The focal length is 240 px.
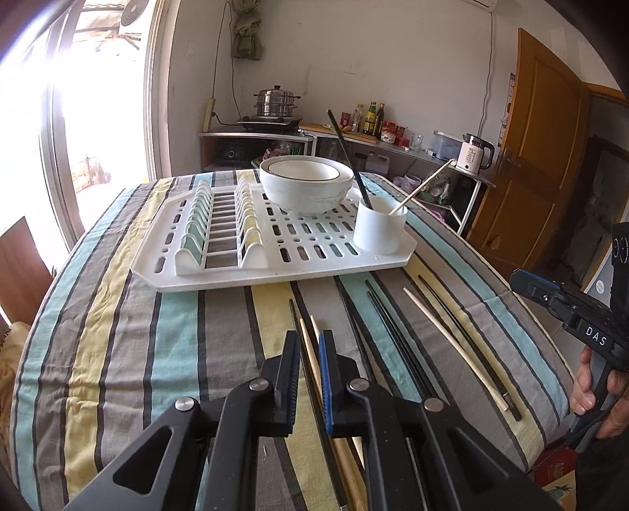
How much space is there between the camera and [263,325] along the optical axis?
222 mm

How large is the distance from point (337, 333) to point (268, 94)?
59.26 inches

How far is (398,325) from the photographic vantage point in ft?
0.791

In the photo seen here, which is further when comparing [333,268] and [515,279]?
[333,268]

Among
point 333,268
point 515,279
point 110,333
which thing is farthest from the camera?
point 333,268

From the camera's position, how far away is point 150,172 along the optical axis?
109.9 centimetres

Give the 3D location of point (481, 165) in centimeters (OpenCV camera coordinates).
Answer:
(99.4, -63.9, 104.4)

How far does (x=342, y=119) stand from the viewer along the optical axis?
1.413m

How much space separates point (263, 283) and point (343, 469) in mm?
192

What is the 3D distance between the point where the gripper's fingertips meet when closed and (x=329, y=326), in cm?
10.4

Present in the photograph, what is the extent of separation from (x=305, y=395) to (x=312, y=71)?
1.869 m

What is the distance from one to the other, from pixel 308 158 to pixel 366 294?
28.9cm

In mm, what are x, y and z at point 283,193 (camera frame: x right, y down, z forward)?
(-40, -118, 334)

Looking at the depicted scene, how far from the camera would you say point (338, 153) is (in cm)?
148.1

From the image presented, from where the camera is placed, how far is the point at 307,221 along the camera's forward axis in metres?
0.377

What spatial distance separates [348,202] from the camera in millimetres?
450

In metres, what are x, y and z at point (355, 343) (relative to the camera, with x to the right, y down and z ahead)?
(0.041, 0.065, 0.219)

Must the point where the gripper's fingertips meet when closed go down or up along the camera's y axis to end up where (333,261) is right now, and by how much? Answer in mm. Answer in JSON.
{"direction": "up", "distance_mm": 51}

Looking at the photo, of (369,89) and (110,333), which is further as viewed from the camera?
(369,89)

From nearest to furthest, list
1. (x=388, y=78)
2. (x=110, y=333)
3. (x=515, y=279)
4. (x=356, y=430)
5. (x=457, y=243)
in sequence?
(x=356, y=430) → (x=515, y=279) → (x=110, y=333) → (x=457, y=243) → (x=388, y=78)

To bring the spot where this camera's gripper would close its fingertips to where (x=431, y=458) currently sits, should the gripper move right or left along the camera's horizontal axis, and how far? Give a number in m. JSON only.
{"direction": "right", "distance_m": 0.033}

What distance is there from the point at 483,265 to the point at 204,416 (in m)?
0.469

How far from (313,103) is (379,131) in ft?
1.665

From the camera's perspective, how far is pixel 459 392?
0.182 m

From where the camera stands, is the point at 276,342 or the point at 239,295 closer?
the point at 276,342

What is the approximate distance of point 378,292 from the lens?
0.277 meters

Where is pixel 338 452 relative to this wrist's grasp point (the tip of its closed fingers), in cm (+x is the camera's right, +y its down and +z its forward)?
(2.0, 9.4, 0.9)
